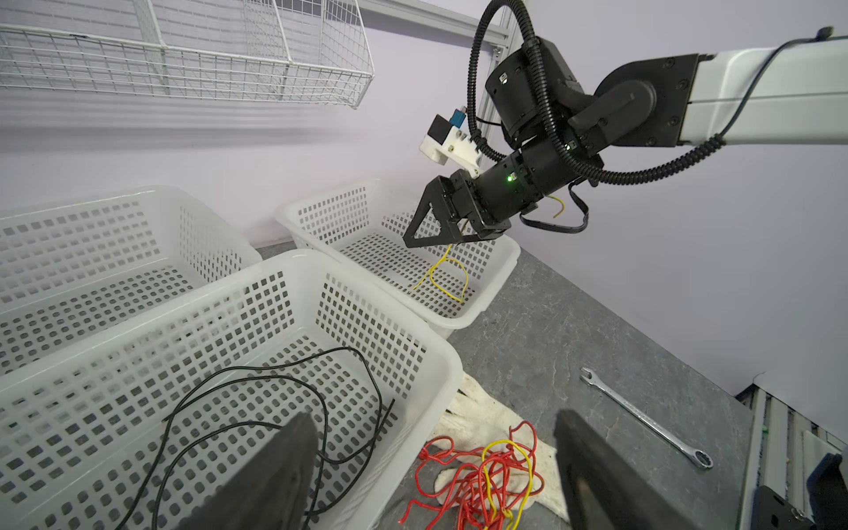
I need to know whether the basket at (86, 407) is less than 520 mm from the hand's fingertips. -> yes
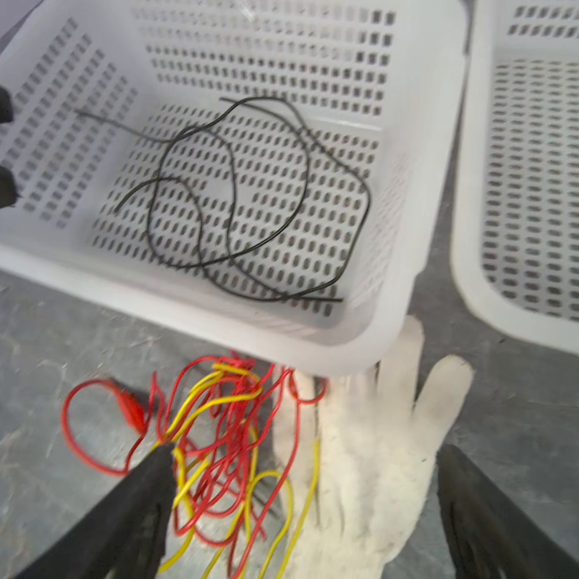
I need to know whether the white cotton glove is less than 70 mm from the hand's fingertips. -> no
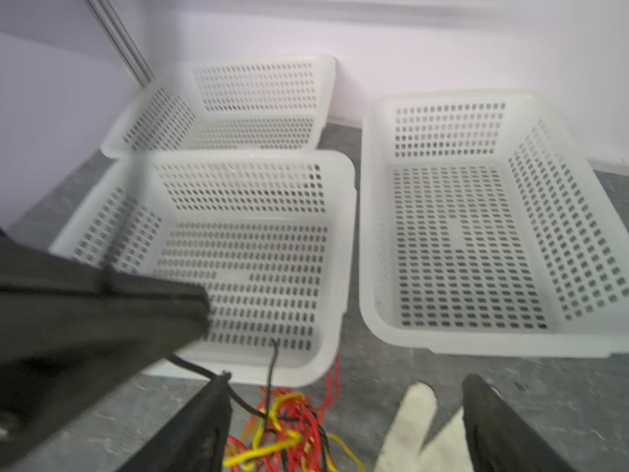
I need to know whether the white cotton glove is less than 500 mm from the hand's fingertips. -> yes
